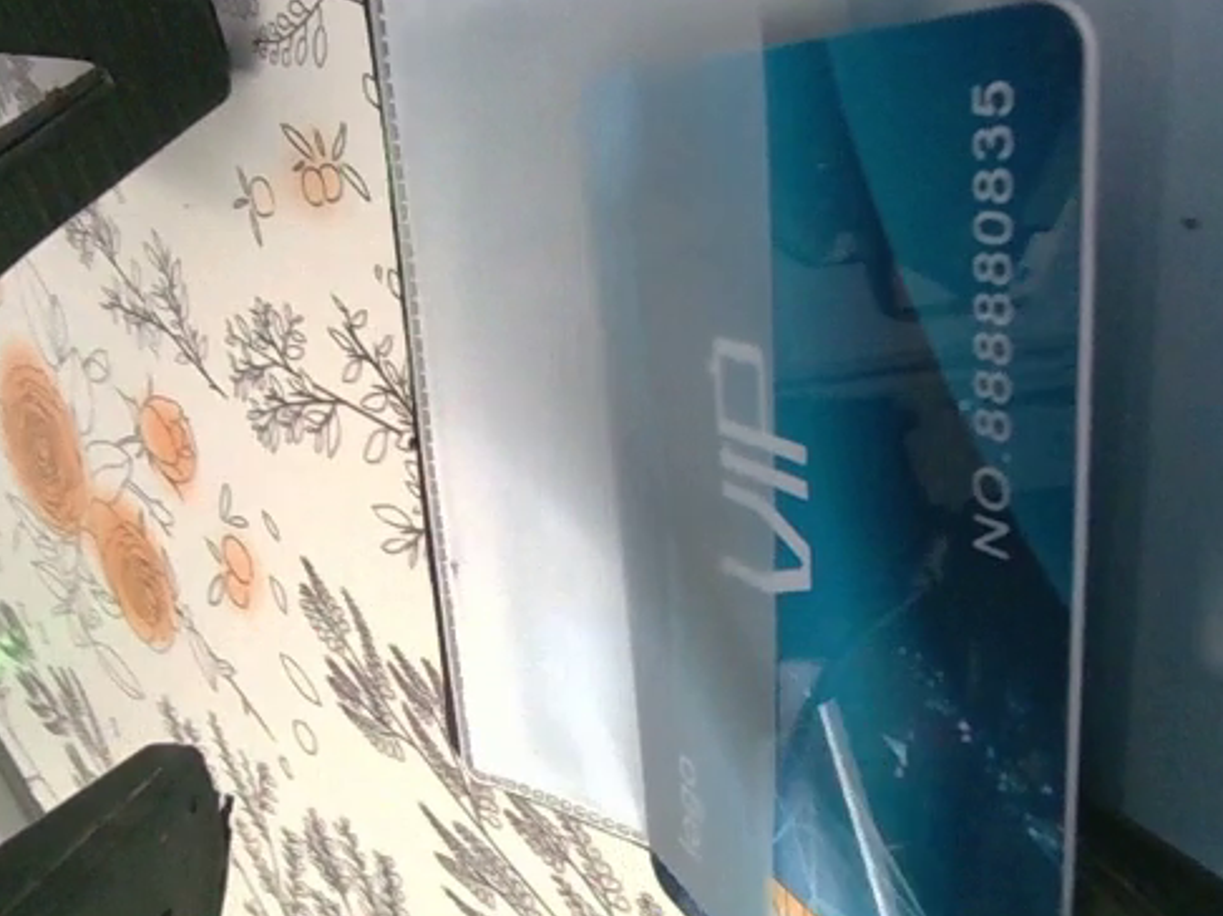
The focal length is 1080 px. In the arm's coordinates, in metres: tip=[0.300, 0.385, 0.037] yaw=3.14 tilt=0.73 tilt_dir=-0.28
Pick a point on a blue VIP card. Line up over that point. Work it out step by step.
Blue VIP card: pixel (839, 179)
Where the gripper would land: (663, 747)
Gap right in the image ≈ 0.019 m
Gap up in the image ≈ 0.054 m
Image right, in the arm's axes = (cos(yaw), sin(yaw)) = (cos(3.14), sin(3.14)) = (-1.000, 0.002)
Image up, in the arm's axes = (-sin(yaw), cos(yaw)) = (-0.002, -1.000)
Move = gap right * image right + gap up * image up = 0.019 * (-1.000, 0.002) + 0.054 * (-0.002, -1.000) = (-0.019, -0.054) m
Goal = tip + move = (0.300, 0.385) + (-0.019, -0.054) = (0.281, 0.331) m
Distance to move = sqrt((-0.019)^2 + (-0.054)^2) = 0.057 m
Lined up before moving (within 0.02 m)? 0.057 >= 0.02, so no
